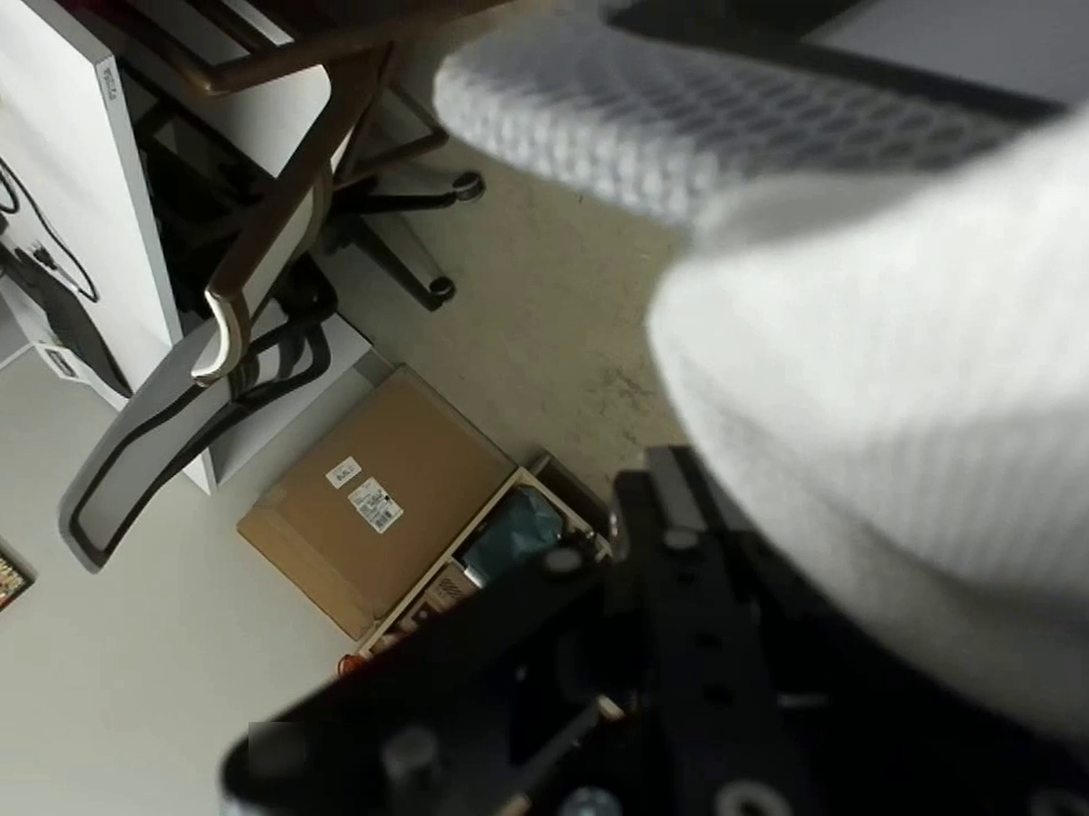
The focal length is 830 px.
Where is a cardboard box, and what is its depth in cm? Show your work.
Pixel: (383, 491)
Endpoints: (296, 585), (457, 412)
Span in pixels = sqrt((457 - 296)^2 + (585 - 412)^2) = 236 px
Actual span ≈ 66.8 cm
Depth = focal length * actual span / span in pixels = 830 * 66.8 / 236 = 234.9 cm
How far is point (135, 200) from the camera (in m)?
1.096
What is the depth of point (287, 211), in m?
1.102
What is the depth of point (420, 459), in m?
2.383
